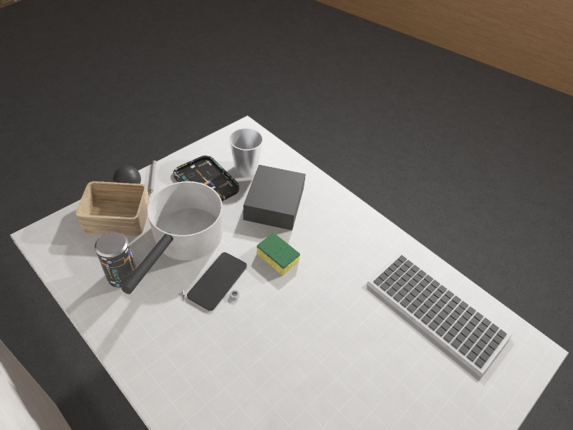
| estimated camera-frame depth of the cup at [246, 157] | 1.22 metres |
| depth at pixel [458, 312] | 1.03 metres |
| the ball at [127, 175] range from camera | 1.17 metres |
